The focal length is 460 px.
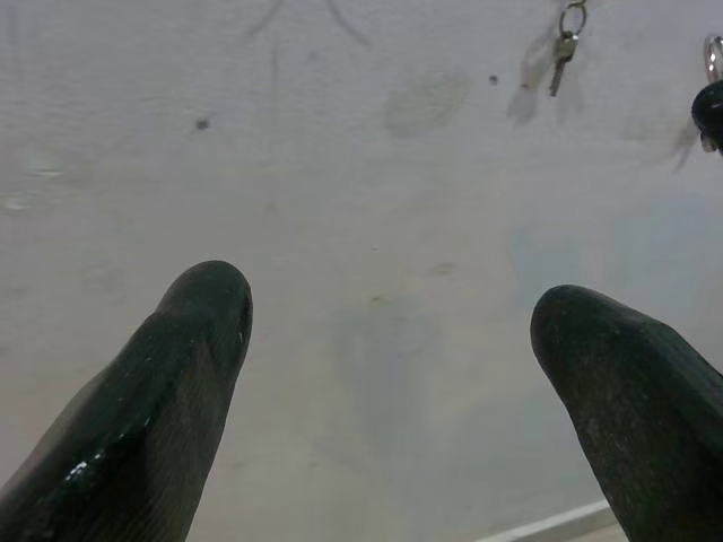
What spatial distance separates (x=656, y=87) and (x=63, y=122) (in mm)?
549

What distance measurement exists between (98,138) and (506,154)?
358mm

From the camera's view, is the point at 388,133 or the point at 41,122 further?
the point at 388,133

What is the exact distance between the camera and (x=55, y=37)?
0.30 meters

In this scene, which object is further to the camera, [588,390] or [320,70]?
[320,70]

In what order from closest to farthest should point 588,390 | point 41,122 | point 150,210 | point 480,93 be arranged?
point 588,390, point 41,122, point 150,210, point 480,93

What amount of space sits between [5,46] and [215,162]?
0.14 metres

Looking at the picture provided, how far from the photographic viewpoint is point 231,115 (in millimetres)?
356

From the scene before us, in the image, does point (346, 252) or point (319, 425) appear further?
point (319, 425)

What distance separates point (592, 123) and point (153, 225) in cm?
43.7

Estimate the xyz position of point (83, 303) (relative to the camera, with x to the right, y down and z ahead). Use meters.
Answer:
(-0.239, 0.027, 0.384)

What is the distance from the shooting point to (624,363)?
0.241 feet

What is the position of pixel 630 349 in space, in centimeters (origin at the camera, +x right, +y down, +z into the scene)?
(4.2, 1.3, 7.3)

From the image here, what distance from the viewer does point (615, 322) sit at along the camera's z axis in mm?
80

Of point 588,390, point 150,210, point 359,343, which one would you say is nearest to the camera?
point 588,390

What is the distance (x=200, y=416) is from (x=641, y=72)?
0.55 meters

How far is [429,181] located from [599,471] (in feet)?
1.25

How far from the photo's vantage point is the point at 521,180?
1.567ft

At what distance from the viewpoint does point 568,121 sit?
1.522ft

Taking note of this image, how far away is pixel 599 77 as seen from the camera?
1.482 ft

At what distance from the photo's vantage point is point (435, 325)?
0.53 m

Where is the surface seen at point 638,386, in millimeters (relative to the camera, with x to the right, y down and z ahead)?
(41, 18, 69)

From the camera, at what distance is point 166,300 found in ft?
0.28
